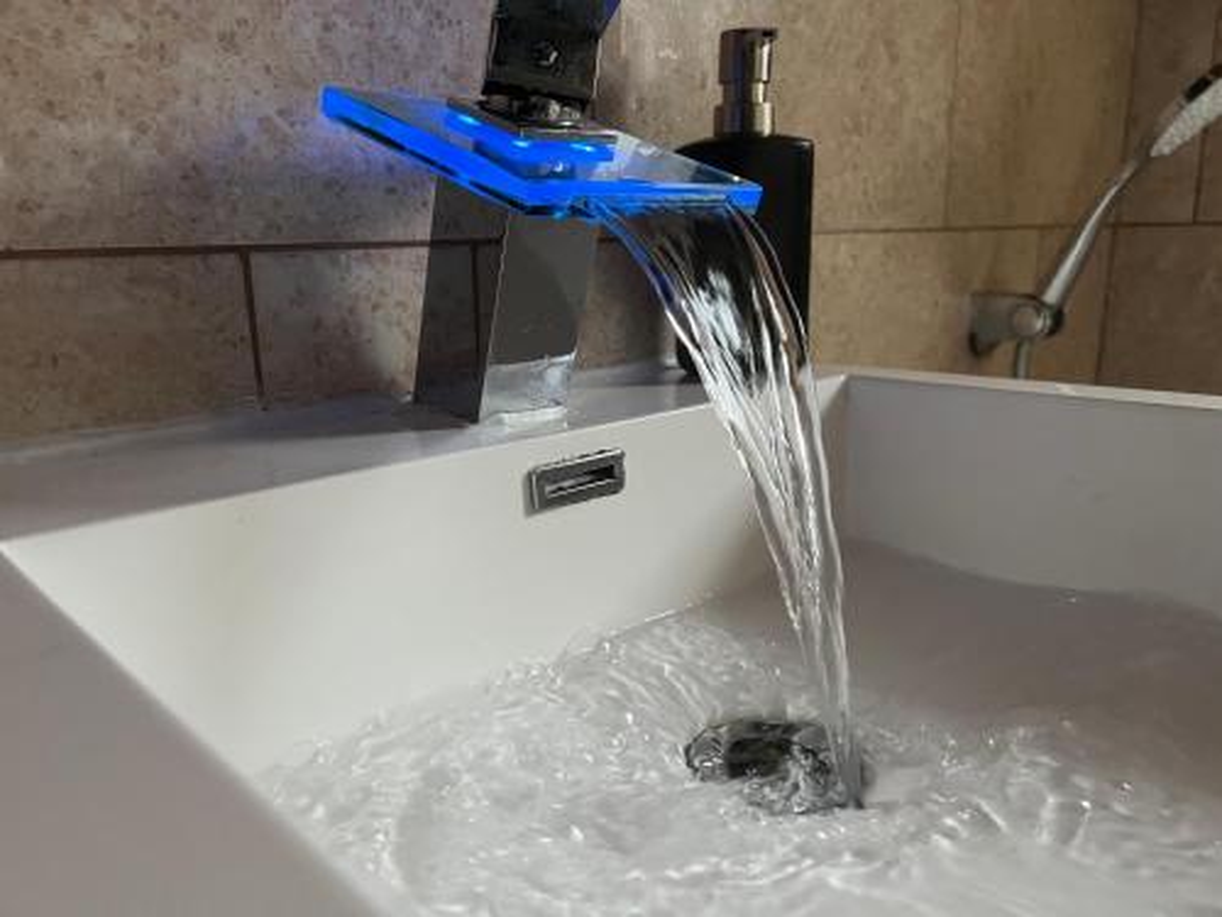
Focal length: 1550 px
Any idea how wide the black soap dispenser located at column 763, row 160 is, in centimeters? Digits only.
6.0
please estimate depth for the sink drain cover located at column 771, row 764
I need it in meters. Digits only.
0.559
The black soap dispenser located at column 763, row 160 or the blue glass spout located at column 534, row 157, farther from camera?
black soap dispenser
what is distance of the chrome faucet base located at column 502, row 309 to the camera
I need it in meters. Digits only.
0.608
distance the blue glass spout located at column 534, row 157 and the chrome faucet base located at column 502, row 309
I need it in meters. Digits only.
0.078
